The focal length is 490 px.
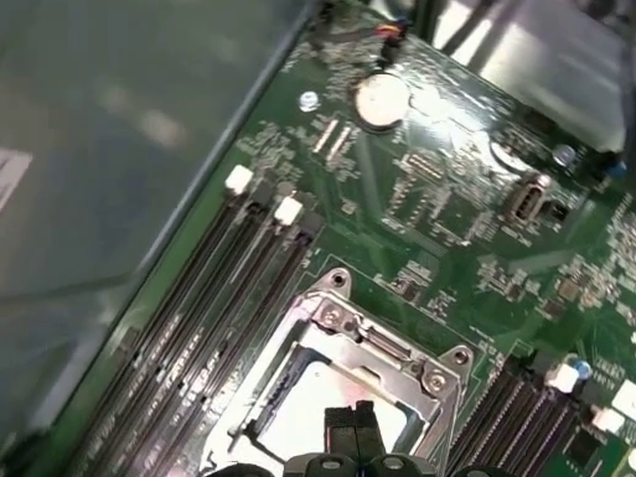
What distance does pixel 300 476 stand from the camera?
0.10m

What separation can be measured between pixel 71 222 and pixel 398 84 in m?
0.12

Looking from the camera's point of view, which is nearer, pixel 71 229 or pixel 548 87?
pixel 71 229

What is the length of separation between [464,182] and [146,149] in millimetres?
118

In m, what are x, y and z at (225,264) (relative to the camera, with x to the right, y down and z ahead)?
(-0.035, 0.010, 0.187)

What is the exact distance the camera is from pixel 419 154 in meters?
0.19

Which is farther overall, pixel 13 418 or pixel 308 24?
pixel 308 24

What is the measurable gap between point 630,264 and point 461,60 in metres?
0.11

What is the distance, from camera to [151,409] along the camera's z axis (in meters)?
0.19

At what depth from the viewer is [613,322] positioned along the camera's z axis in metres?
0.19

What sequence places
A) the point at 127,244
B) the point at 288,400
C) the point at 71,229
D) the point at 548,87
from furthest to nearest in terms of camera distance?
the point at 548,87
the point at 288,400
the point at 127,244
the point at 71,229

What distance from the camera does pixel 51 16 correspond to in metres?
0.07

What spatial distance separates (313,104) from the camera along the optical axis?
18.8 cm

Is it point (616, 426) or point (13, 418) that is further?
point (616, 426)

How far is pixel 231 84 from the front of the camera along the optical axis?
159 millimetres

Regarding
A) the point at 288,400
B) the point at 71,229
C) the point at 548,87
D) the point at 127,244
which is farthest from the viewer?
the point at 548,87

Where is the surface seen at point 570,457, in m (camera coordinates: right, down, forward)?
(0.092, 0.080, 0.177)

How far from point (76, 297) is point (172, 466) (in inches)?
3.35

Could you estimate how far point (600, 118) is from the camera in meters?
0.20

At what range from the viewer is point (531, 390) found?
183mm

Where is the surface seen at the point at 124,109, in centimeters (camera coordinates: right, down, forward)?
(-4.2, -2.8, 10.7)

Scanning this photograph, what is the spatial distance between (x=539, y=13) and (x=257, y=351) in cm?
18.1

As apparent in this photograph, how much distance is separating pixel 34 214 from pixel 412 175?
0.432ft
